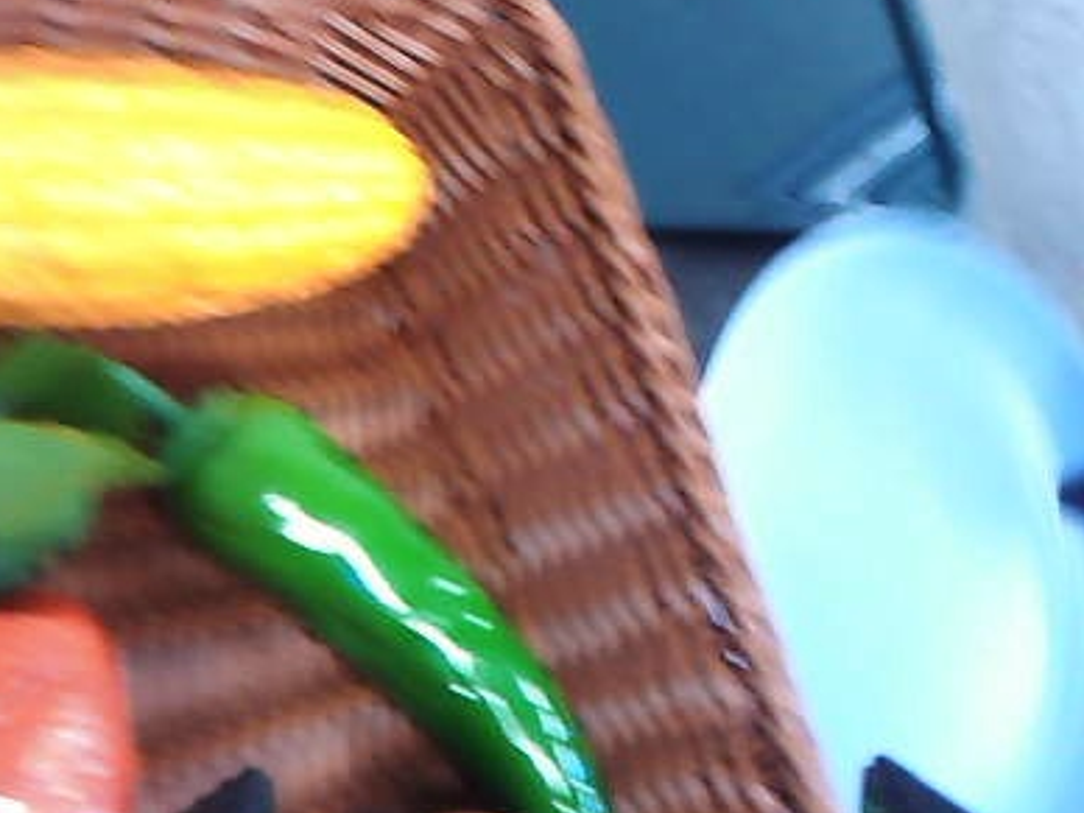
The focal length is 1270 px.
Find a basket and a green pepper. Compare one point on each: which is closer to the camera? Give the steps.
Basket: at (509, 367), depth ≈ 28.4 cm
Green pepper: at (266, 490), depth ≈ 22.6 cm
Comparison: 22.6 < 28.4
Closer: green pepper
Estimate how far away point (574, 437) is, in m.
0.277
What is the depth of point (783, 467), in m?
0.375
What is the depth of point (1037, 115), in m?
0.564
